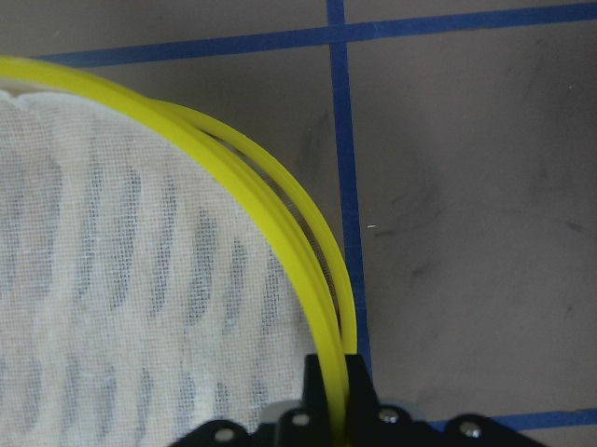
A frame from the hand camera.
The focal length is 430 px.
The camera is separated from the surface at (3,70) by 0.135 meters.
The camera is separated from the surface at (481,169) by 0.253 meters.
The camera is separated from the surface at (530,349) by 0.256 meters.
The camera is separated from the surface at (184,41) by 0.252 meters.
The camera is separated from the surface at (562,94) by 0.250 meters.
